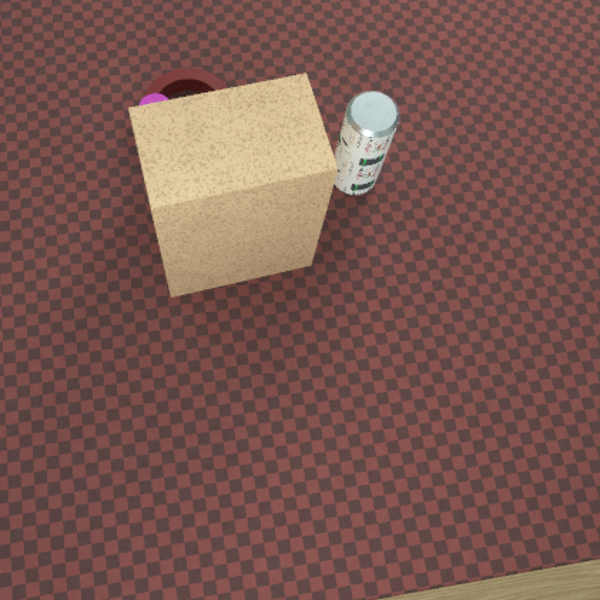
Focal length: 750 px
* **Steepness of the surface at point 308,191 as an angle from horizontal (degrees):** 90 deg
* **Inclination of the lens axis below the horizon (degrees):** 71 deg
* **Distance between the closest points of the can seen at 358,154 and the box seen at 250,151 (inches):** 2.0 inches
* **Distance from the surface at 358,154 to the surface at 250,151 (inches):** 7.3 inches
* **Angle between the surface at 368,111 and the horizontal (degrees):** 0 deg
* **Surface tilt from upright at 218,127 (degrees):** 90 deg
